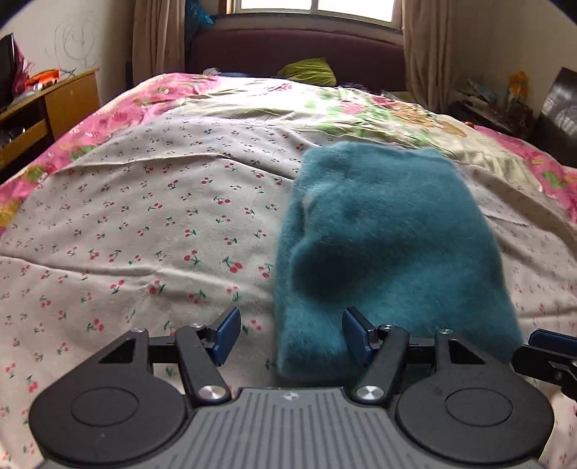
Q: I'd like to know which is nearer the camera: the bed near (162, 216) or the folded teal sweater near (390, 245).
A: folded teal sweater
Q: I'd like to know which is nearer the camera: the surface at (418, 190) or the surface at (201, 147).
A: surface at (418, 190)
Q: I'd like to know which is nearer the camera: the surface at (263, 81) or the surface at (78, 178).
A: surface at (78, 178)
Q: I'd like to know which is nearer the camera: the surface at (293, 135) or the surface at (486, 84).
A: surface at (293, 135)
Q: What's the depth of the surface at (418, 71) in this frame? Give it in cm.
A: 139.7
Q: need distance the folded teal sweater near (390, 245) to the bed near (162, 216)
Give it in cm.
A: 22.1
Q: Measure the straight-line distance from the surface at (486, 84) to the surface at (418, 71). Give it in cm.
A: 64.6
